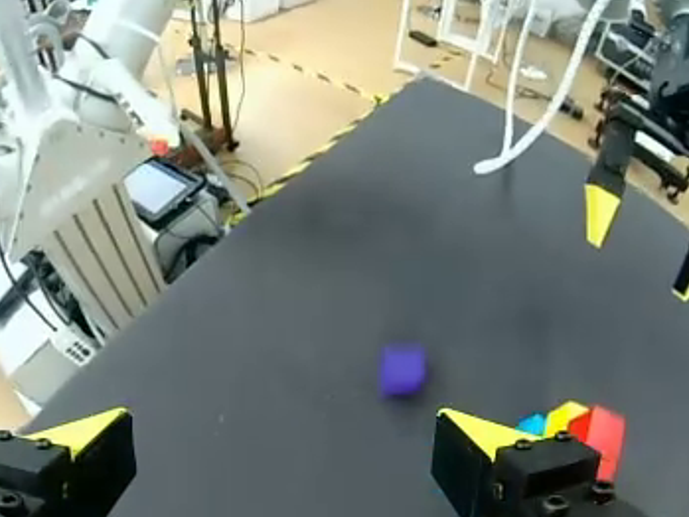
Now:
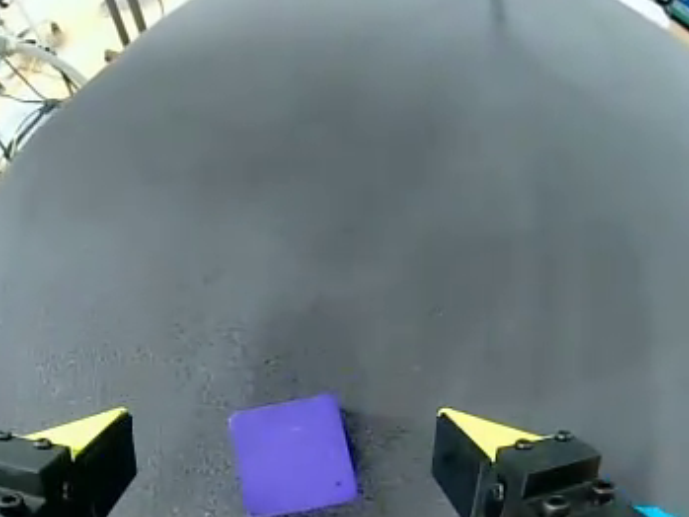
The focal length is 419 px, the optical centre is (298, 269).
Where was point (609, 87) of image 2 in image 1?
[560, 235]
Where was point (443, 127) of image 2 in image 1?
[463, 256]
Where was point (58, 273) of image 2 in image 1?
[286, 296]
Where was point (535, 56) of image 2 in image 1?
[521, 216]
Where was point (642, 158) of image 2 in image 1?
[567, 277]
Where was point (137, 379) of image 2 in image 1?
[331, 345]
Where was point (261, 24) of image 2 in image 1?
[379, 180]
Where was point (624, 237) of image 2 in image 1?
[544, 315]
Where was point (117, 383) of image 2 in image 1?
[321, 346]
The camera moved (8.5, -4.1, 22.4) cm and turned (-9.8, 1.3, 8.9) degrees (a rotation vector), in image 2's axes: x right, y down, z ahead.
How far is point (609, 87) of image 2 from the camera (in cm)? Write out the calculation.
In image 1: (560, 235)
Lens distortion: too large to triangulate
Estimated depth ≈ 20.6 cm
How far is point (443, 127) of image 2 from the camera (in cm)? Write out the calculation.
In image 1: (463, 256)
Lens distortion: too large to triangulate
Estimated depth ≈ 18.9 cm
